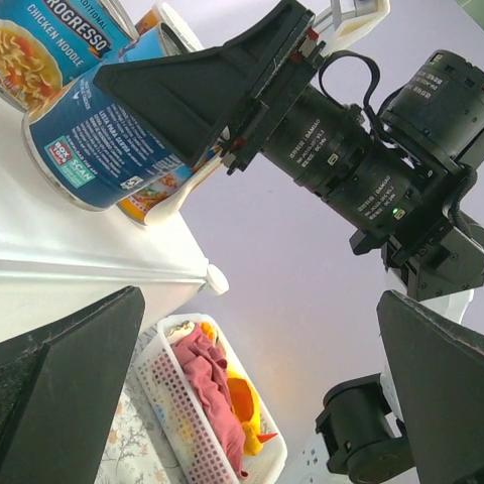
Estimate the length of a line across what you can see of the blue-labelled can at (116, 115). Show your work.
True span ≈ 8.5 cm
Edges: (87, 71), (157, 177)
Span in the image = √((157 − 87)² + (177 − 71)²) = 127 px
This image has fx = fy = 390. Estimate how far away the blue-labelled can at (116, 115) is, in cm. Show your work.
Distance from the camera = focal length × true span ÷ span in the image = 390 × 8.5 ÷ 127 = 26.1 cm
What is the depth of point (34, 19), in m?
0.288
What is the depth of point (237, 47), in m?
0.207
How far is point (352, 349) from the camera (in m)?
0.854
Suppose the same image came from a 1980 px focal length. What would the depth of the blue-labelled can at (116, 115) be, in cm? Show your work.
Distance from the camera = focal length × true span ÷ span in the image = 1980 × 8.5 ÷ 127 = 132.5 cm
